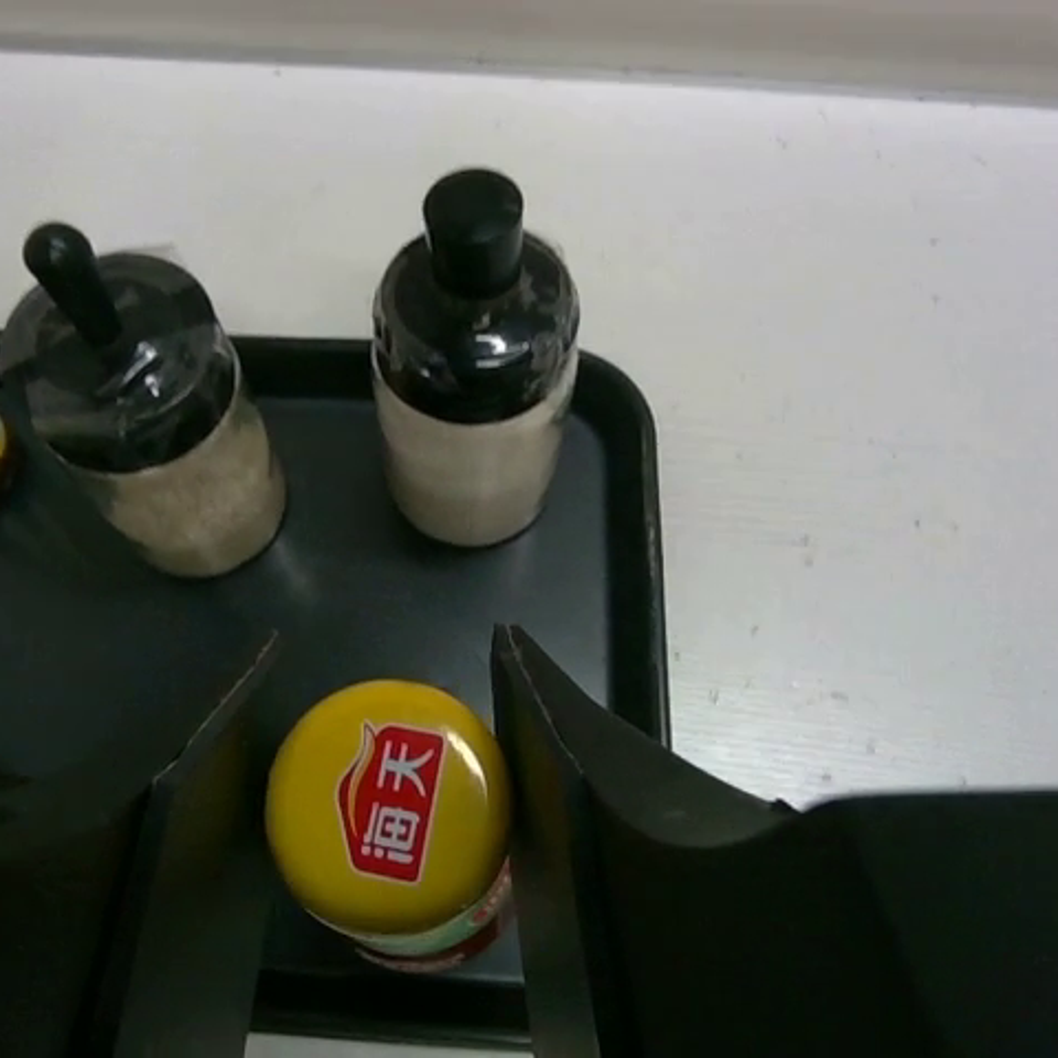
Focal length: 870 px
Question: how far the shaker located at (x=144, y=433) from the white black-capped bottle located at (x=474, y=362)
Options: 34.1 cm | 4.8 cm | 17.7 cm | 9.2 cm
Answer: 9.2 cm

Question: Does a 4 cm opening suffice to grasp the shaker located at (x=144, y=433) across its width?
Options: No | Yes
Answer: No

Question: So how far away from us is the shaker located at (x=144, y=433) in this picture?
Options: 41.9 cm | 23.7 cm
Answer: 23.7 cm

